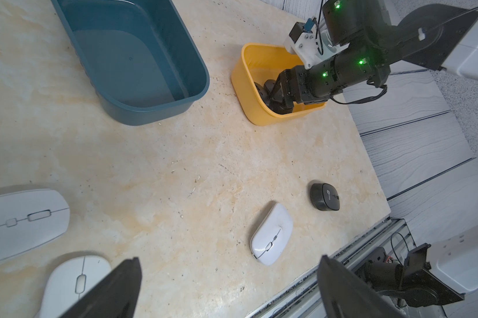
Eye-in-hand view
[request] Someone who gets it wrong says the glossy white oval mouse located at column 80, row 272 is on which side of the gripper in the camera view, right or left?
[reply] Right
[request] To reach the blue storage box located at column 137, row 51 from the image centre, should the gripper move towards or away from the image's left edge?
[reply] Towards
